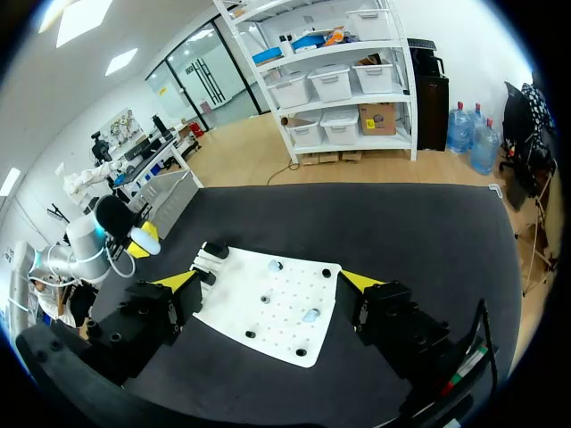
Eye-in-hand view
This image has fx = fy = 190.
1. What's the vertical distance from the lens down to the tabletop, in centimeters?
27.2 centimetres
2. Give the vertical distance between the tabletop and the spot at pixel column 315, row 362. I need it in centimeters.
0.0 centimetres
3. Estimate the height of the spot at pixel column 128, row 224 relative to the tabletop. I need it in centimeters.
16.4 centimetres
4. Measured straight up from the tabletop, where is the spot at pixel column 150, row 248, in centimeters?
14.5 centimetres
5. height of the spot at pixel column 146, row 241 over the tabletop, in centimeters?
15.5 centimetres
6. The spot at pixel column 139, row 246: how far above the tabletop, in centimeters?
15.1 centimetres
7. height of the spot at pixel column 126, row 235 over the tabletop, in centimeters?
15.6 centimetres
